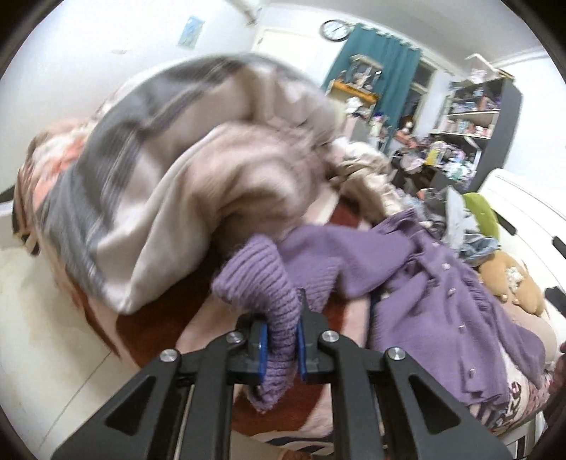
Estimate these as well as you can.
Question: What depth would a depth sensor at the camera report for the spot at pixel x=368, y=245 (inches)? Number only.
Answer: 13.4

Question: How far is the heaped grey-and-beige striped duvet @ x=170, y=170 from me, looking through this camera (inches)? Number only.
Answer: 6.9

Question: Measure the straight-line distance from the heaped grey-and-beige striped duvet @ x=170, y=170 to the spot at pixel x=431, y=276. Report lengths in inches. Number only.
Answer: 14.8

Question: Estimate how far from the lens the spot at pixel x=240, y=337 is. Report lengths in inches. Number only.
Answer: 3.1

Question: Relative to the spot at pixel x=162, y=310, how far back does the spot at pixel x=332, y=203 sit (inches)? Number only.
Answer: 14.3

Question: Along the viewing direction, how far away is the spot at pixel x=322, y=104 (inches)? Number only.
Answer: 13.6

Question: Need depth of the spot at pixel x=431, y=276 from the camera. Report lengths in inches. Number only.
Answer: 10.9

